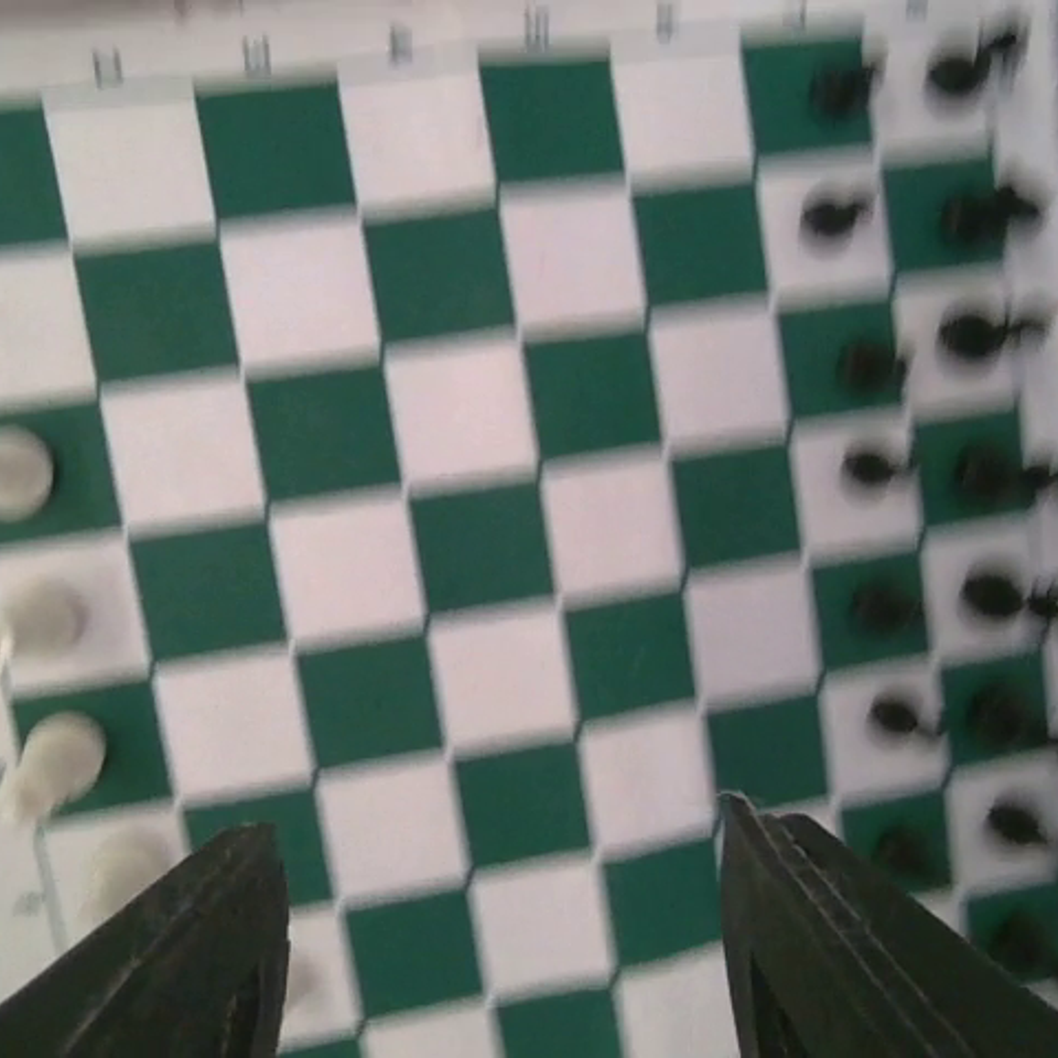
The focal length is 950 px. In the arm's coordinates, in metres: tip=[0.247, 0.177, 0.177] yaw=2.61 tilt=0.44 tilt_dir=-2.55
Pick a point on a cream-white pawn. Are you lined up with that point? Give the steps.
Cream-white pawn: at (62, 750)
Where the gripper would land: (410, 634)
Gap right in the picture ≈ -0.089 m
Gap up in the picture ≈ -0.026 m
Picture right, in the arm's axes = (cos(yaw), sin(yaw)) = (cos(2.61), sin(2.61)) = (-0.862, 0.507)
Picture up, in the arm's axes = (-sin(yaw), cos(yaw)) = (-0.507, -0.862)
Move = gap right · picture right + gap up · picture up = -0.089 · (-0.862, 0.507) + (-0.026) · (-0.507, -0.862) = (0.090, -0.023) m
New position = tip + move = (0.247, 0.177) + (0.090, -0.023) = (0.337, 0.154) m
Length of the move = √(0.090² + (-0.023)²) = 0.093 m
Lined up (within 0.02 m)? 0.093 ≥ 0.02, so no
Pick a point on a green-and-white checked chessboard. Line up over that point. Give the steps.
Green-and-white checked chessboard: at (406, 314)
Where the gripper would land: (410, 634)
Gap right in the picture ≈ 0.000 m
Gap up in the picture ≈ 0.087 m
Picture right, in the arm's axes = (cos(yaw), sin(yaw)) = (cos(2.61), sin(2.61)) = (-0.862, 0.507)
Picture up, in the arm's axes = (-sin(yaw), cos(yaw)) = (-0.507, -0.862)
Move = gap right · picture right + gap up · picture up = 0.000 · (-0.862, 0.507) + 0.087 · (-0.507, -0.862) = (-0.044, -0.075) m
New position = tip + move = (0.247, 0.177) + (-0.044, -0.075) = (0.203, 0.102) m
Length of the move = √((-0.044)² + (-0.075)²) = 0.087 m
Lined up already (within 0.02 m)? 0.087 ≥ 0.02, so no
